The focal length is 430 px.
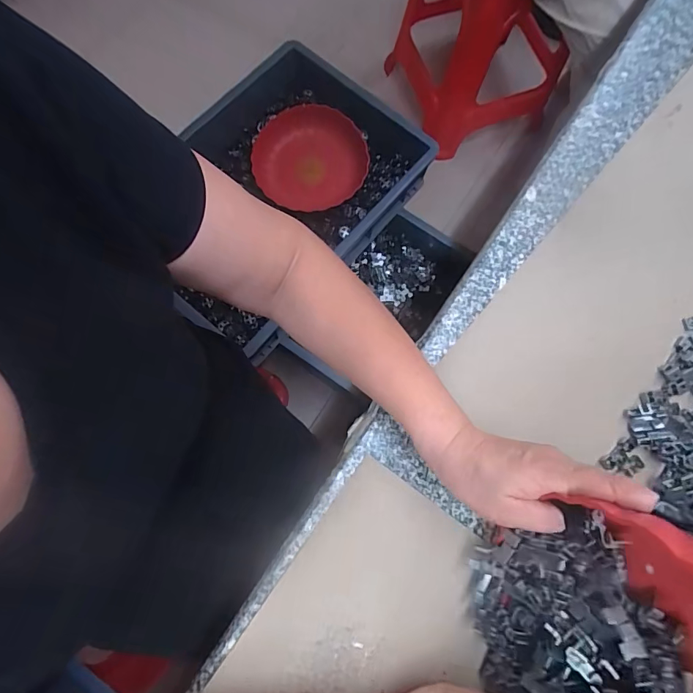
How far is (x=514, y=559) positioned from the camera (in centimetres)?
31.9

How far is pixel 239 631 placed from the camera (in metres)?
0.34

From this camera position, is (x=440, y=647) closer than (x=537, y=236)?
Yes

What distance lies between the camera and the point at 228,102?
3.464ft

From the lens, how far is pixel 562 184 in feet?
1.47

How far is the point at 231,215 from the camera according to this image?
29.7 cm

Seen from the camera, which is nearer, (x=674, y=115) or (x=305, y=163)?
(x=674, y=115)

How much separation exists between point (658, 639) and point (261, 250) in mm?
355

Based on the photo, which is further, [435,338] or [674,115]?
[674,115]

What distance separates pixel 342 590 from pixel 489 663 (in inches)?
4.90

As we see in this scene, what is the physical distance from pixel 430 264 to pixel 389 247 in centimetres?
11.6

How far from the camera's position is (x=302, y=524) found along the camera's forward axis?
0.36m

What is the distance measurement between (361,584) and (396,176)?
871mm

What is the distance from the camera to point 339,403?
1148 millimetres

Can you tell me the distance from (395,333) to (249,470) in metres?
0.27

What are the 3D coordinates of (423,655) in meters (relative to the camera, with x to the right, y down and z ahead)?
(0.061, 0.245, 0.339)

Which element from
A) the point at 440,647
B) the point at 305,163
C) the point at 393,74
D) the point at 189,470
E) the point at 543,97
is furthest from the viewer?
the point at 393,74

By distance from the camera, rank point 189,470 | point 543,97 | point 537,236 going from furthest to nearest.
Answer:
1. point 543,97
2. point 189,470
3. point 537,236

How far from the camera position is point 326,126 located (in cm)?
102.0

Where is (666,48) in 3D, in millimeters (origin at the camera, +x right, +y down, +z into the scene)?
(366, -340, 490)

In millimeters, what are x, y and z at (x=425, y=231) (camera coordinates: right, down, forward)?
(198, -290, 1078)

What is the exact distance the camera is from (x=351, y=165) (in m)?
1.00

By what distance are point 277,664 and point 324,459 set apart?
23.1 centimetres
